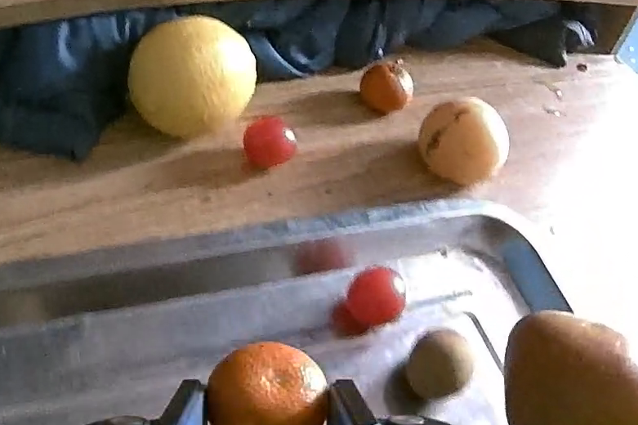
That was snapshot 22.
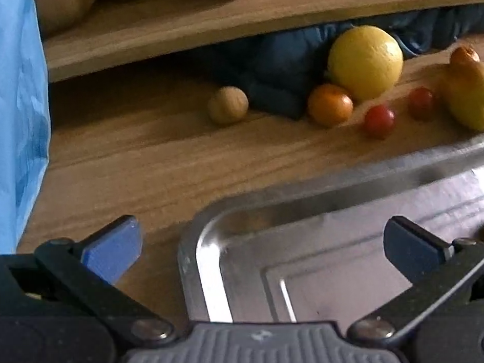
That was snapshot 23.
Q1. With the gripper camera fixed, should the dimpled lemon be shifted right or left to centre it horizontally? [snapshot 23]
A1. left

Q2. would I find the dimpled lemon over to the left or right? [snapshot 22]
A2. left

